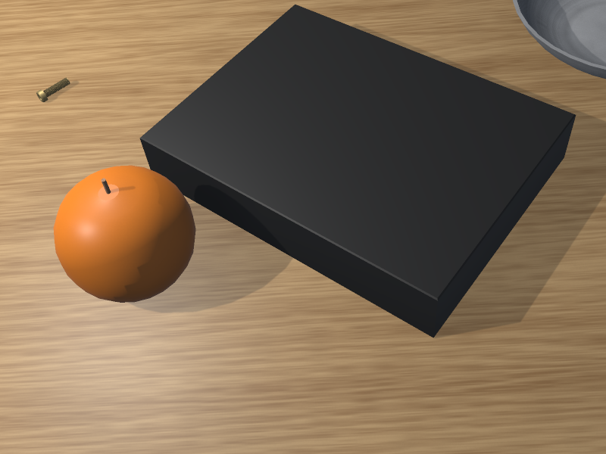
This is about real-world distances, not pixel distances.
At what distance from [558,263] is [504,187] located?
5.9 cm

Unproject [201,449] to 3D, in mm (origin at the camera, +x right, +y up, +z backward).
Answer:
(-54, -118, -405)

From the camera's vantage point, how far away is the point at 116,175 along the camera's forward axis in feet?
1.418

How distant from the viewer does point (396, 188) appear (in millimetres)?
453

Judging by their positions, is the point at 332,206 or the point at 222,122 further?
the point at 222,122

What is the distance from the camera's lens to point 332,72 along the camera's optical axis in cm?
52.2

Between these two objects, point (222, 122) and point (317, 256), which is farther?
point (222, 122)

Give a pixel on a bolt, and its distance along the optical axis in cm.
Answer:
[52, 89], 58.6 cm

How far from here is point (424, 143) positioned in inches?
18.65

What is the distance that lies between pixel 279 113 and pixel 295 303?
0.128 meters

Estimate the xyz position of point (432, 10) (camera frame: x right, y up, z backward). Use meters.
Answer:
(0.105, 0.176, -0.621)

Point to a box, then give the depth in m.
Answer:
(363, 160), 0.469 m

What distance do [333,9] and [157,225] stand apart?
0.297m

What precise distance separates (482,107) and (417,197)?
86 mm

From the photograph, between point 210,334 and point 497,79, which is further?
point 497,79

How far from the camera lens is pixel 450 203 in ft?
1.453

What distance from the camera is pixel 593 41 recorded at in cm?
57.6

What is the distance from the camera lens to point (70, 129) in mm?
566

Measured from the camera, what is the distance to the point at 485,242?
1.425 ft
